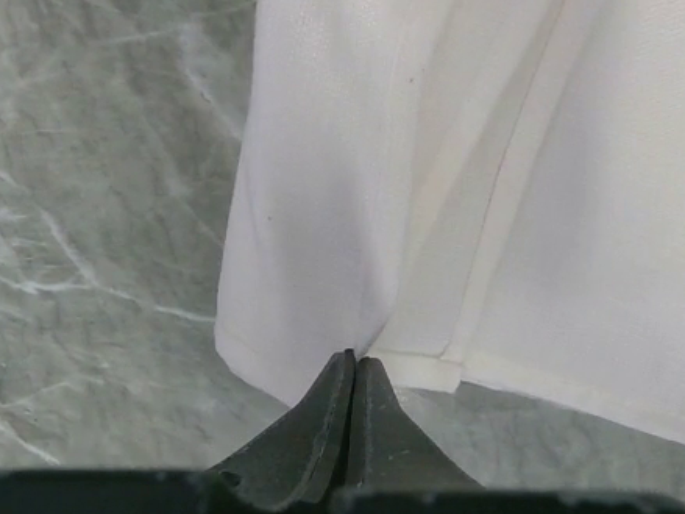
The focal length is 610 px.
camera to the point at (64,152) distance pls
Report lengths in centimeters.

It's 20 cm away.

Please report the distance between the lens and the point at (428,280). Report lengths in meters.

That's 0.19 m.

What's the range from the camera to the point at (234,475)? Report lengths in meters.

Estimated at 0.08 m.

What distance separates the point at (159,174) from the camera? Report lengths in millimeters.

The point at (159,174) sits about 202 mm away.

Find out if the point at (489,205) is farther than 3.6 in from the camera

yes

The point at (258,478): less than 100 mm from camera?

yes

